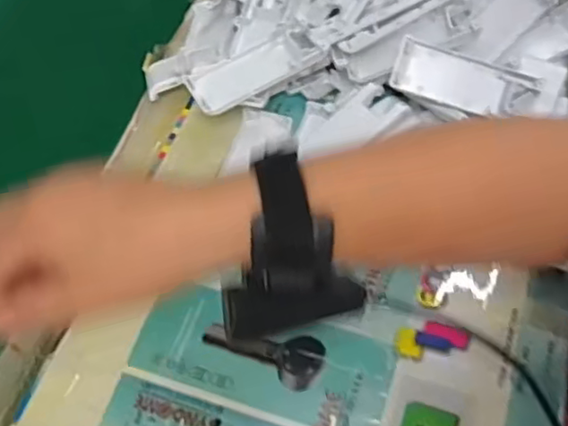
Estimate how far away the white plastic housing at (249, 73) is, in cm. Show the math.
Edge pixels: (195, 102), (319, 47)
Actual size ≈ 10.0 cm
Size in pixels = √((319 - 195)² + (102 - 47)²) = 136 px
Focal length ≈ 630 px
Distance = focal length · actual size / size in pixels = 630 · 10.0 / 136 = 46.3 cm
